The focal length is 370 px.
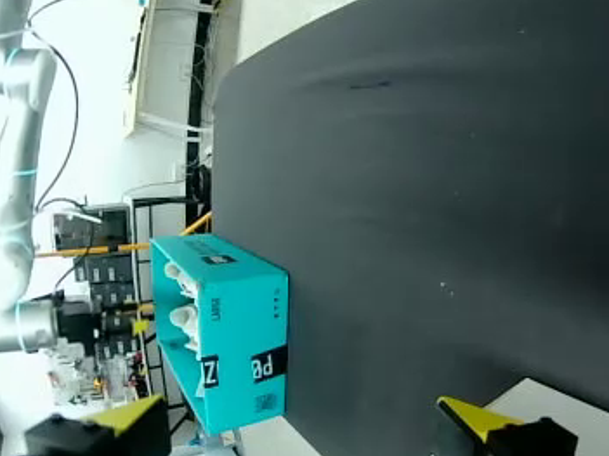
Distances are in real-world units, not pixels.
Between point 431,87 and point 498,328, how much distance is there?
9.77 inches

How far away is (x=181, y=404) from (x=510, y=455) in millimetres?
4063

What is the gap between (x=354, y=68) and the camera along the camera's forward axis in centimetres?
44.2

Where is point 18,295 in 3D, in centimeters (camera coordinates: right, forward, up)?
(-54.3, 52.7, -10.8)

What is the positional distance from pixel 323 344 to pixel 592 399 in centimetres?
38.6

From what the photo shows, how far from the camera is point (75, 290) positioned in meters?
2.621

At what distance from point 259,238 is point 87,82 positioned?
3.007 m

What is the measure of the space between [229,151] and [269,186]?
0.208 metres

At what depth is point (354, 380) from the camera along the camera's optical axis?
18.40 inches

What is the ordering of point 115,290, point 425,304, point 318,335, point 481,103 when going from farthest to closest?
point 115,290
point 318,335
point 425,304
point 481,103

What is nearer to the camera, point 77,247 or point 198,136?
point 77,247

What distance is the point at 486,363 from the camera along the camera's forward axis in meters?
0.300

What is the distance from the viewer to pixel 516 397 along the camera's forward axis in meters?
0.233

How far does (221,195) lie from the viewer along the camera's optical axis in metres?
0.837

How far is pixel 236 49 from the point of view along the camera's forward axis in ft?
8.485

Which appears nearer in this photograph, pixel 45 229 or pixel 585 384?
pixel 585 384

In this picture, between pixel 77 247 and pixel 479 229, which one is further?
pixel 77 247

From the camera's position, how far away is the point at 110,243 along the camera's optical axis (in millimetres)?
2596

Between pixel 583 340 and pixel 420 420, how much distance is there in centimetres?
21.9

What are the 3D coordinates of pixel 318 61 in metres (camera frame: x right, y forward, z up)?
(0.021, 0.504, 0.249)

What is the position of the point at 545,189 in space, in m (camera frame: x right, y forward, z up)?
(0.198, 0.254, 0.038)

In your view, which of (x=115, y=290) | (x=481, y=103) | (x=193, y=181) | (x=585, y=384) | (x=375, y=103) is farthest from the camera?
(x=193, y=181)

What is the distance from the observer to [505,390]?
280 millimetres
